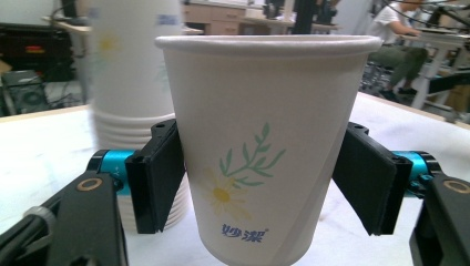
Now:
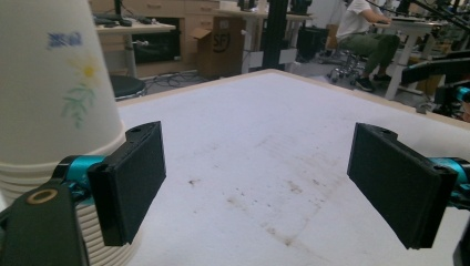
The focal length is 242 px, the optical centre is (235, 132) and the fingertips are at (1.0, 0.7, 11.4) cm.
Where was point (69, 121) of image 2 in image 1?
[159, 85]
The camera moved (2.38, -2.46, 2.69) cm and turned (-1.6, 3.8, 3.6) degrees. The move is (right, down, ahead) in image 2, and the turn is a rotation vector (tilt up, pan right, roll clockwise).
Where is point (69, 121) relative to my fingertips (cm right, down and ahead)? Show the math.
Same point in image 1: (159, 85)
Lens distortion: small
Without the rotation = (159, 85) rotated by (1.6, -3.8, -3.6) degrees = (137, 82)
Shift in x = 137 - 69 = 68 px
Pixels from centre = 137 - 235 = -98 px
Depth = (focal length × move right - pixels from centre × move ahead) / shift = (242 × 2.38 - (-98) × 2.69) / 68 = (575.96 - (-263.62)) / 68 = 839.58 / 68 = 12.3 cm
Right of the camera = (x - centre x) × depth / focal length = (69 - 235) × 12.3 / 242 = -8.4 cm
Down from the camera = (y - centre y) × depth / focal length = (121 - 132) × 12.3 / 242 = -0.6 cm
Offset = (right, down, depth) - fingertips = (-8.4, -0.6, 12.3) - (1.0, 0.7, 11.4) = (-9.4, -1.3, 0.9) cm
Between the fingers? no
